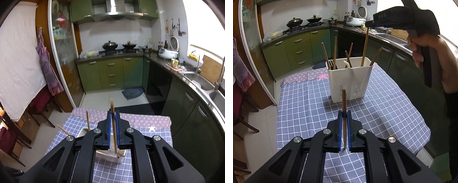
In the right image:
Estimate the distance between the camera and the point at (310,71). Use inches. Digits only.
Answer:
20.0
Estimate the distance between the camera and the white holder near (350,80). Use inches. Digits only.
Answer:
11.6
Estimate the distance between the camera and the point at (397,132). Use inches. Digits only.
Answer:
11.2
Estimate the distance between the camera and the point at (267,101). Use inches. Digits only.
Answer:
41.5
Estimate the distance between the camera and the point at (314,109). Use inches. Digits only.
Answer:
13.6
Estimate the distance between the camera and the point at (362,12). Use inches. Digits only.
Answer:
48.3
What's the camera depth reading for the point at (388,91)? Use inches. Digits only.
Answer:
16.6
